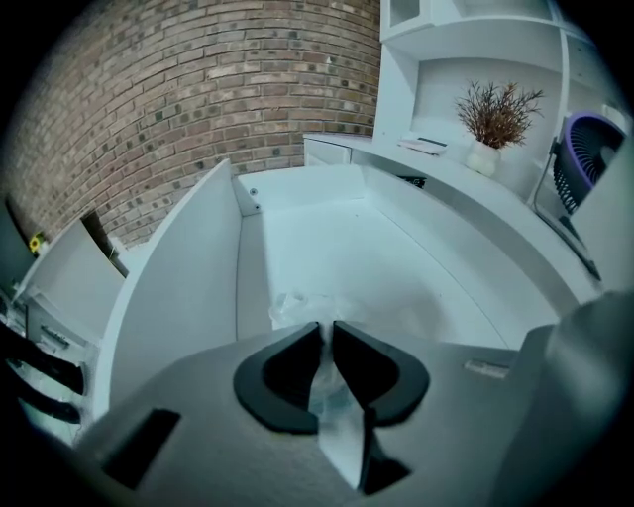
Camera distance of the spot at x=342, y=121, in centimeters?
63.3 cm
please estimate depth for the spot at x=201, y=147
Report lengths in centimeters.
49.5 cm
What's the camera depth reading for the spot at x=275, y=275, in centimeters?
17.8 cm
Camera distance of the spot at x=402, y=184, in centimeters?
21.0 cm
